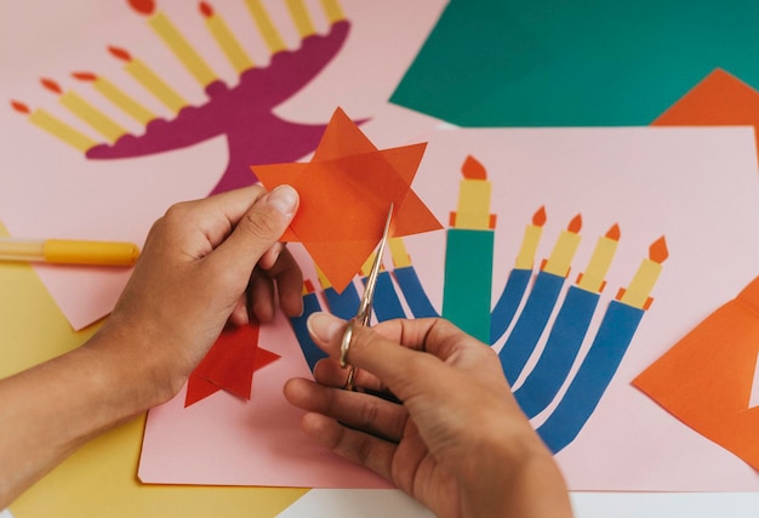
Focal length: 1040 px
The yellow paper candle @ <55, 126> appears at a camera distance of 65.5 cm.
The red paper star @ <351, 198> appears at a camera distance of 54.3 cm.
The paper menorah cutout @ <509, 302> appears at a camera distance of 58.6 cm.
The surface at <614, 410> appears at a camera distance of 55.4 cm.
The scissors appears at a camera distance of 52.6 cm.
The surface at <163, 22> appears at a camera distance of 68.8 cm.
In this image, the depth of the surface at <697, 251> is roughly 59.4 cm.
In this image, the depth of the surface at <263, 18> is roughly 68.7 cm.
